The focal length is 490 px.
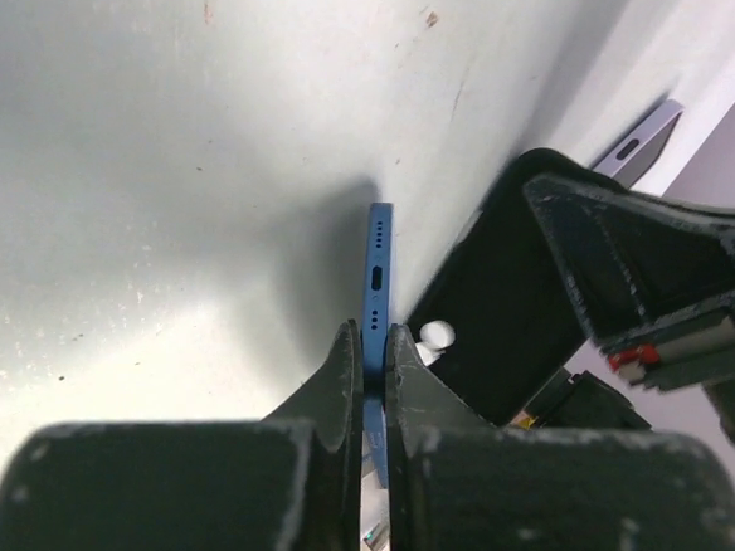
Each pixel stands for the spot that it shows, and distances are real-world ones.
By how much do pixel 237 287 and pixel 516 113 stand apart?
0.432 feet

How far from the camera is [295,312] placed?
189mm

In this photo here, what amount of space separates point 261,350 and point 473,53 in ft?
0.43

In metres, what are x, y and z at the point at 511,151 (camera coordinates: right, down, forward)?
(0.065, -0.056, 0.220)

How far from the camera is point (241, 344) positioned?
0.18 metres

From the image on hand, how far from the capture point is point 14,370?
12.0cm

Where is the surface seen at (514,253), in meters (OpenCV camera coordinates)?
(0.073, -0.011, 0.241)

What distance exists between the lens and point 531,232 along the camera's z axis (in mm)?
234

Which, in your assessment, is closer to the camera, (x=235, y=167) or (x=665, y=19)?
(x=235, y=167)

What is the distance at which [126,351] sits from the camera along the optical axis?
5.58 inches

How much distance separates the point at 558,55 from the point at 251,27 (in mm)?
139

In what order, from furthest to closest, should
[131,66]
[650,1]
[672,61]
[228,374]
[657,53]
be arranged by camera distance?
[672,61] > [657,53] > [650,1] > [228,374] > [131,66]

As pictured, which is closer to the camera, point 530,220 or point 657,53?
point 530,220

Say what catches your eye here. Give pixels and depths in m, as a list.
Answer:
- blue phone (378, 267): 0.140 m

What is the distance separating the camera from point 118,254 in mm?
118

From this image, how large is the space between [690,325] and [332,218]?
0.14 metres

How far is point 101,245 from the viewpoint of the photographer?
11.3cm

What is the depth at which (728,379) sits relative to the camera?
0.18m
